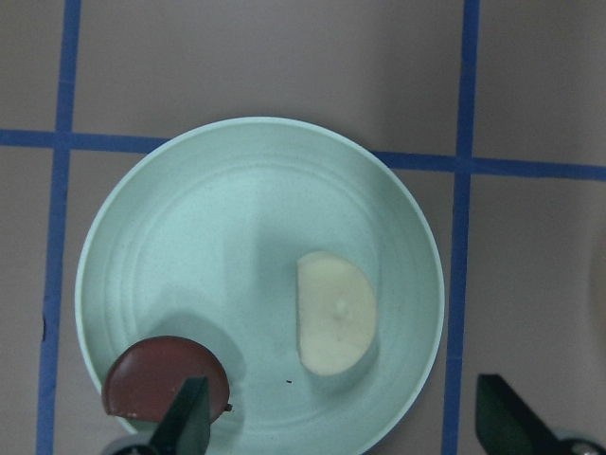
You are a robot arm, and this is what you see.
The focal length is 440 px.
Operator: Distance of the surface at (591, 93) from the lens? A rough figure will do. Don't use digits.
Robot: twenty-seven centimetres
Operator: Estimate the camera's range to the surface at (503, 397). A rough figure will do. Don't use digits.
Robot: thirteen centimetres
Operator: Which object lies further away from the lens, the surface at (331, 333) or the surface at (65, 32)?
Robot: the surface at (65, 32)
